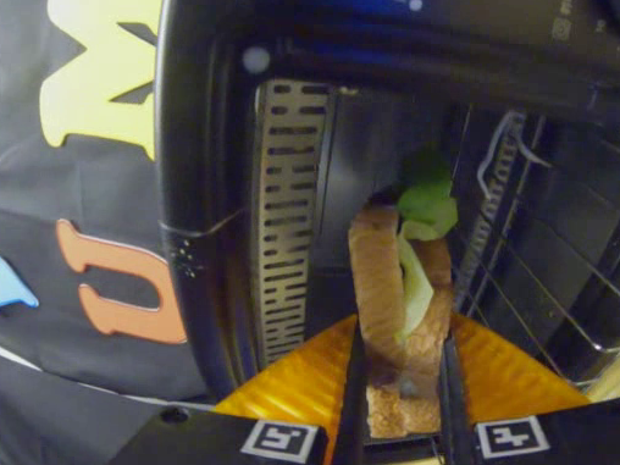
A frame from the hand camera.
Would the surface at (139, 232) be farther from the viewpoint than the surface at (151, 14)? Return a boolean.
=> true
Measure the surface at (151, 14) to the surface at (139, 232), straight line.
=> 404 mm
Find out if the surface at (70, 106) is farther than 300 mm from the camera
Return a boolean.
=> true
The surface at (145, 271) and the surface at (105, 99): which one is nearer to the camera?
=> the surface at (105, 99)
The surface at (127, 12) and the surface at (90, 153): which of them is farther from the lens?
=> the surface at (90, 153)
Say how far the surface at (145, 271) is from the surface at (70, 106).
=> 354 mm
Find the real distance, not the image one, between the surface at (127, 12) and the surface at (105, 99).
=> 161 mm
